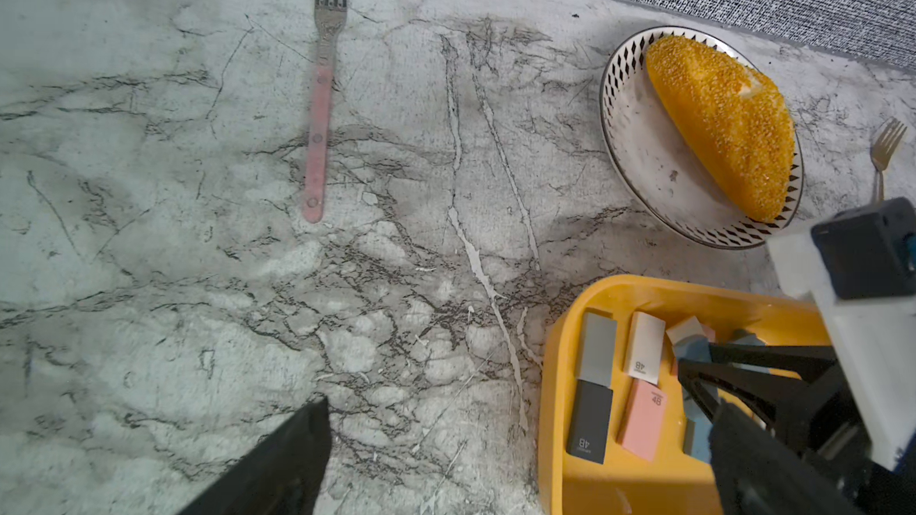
Input: what sideways move puts the gripper in line with the black eraser located at 590,418 in cm? Round it.
Output: right by 5 centimetres
Input: How much further along its pointing direction must the tool tip go to reach the level of the white plate located at 660,168 in cm? Round it.
Output: approx. 26 centimetres
Input: Which side of the fingers is the white plate located at 660,168 on, and how far over in cm? Round it.
Output: right by 13 centimetres
Input: Distance between end-effector fingertips and the pink eraser located at 641,430 in cm? Round it.
Output: approx. 22 centimetres
